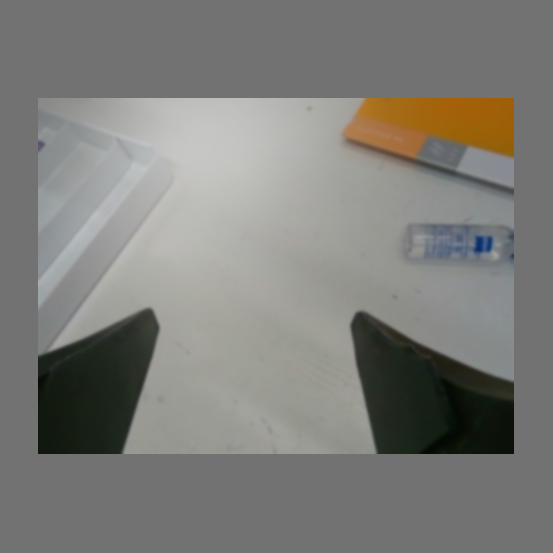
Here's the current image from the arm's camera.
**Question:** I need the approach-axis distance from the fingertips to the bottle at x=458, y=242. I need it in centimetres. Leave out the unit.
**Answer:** 13.9

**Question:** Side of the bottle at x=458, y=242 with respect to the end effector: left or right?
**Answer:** right

